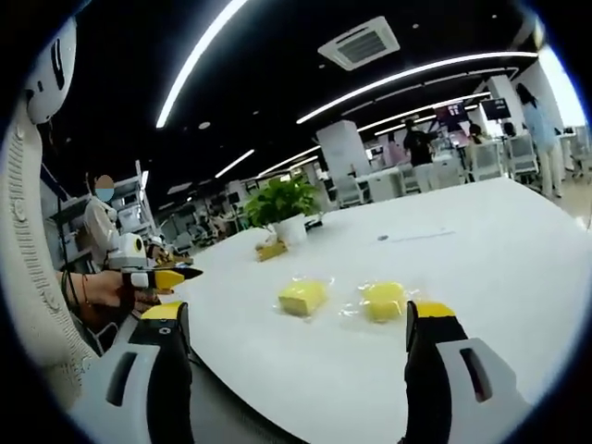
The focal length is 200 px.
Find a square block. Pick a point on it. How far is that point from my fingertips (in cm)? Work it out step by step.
Where the fingertips would meet: at (313, 298), depth ≈ 12.8 cm
Square block: at (302, 297), depth ≈ 38.3 cm
Ahead = object depth - fingertip depth = 38.3 - 12.8 = 25.5 cm
Right of the fingertips ≈ -0.2 cm
Down from the fingertips ≈ 10.7 cm
Straight-line distance = sqrt(ahead^2 + right^2 + down^2) = sqrt(25.5^2 + (-0.2)^2 + 10.7^2) = 27.7 cm
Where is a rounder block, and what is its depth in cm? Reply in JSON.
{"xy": [384, 301], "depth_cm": 27.6}
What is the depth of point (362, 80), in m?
3.10
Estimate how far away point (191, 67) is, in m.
1.40
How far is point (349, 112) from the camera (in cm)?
512.0
